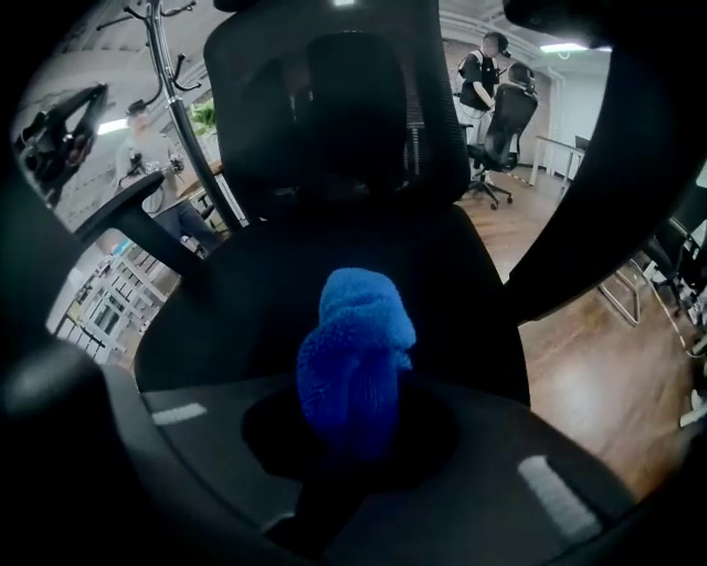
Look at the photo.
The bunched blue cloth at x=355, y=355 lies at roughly 2.6 in from the camera.
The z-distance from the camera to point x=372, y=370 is 2.6 in.
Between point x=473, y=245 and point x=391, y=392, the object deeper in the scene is point x=473, y=245.
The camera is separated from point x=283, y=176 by 10.8 in.
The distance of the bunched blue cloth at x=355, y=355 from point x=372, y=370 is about 0.4 in.
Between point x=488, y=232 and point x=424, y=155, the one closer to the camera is point x=424, y=155.
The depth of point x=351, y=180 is 10.6 in.
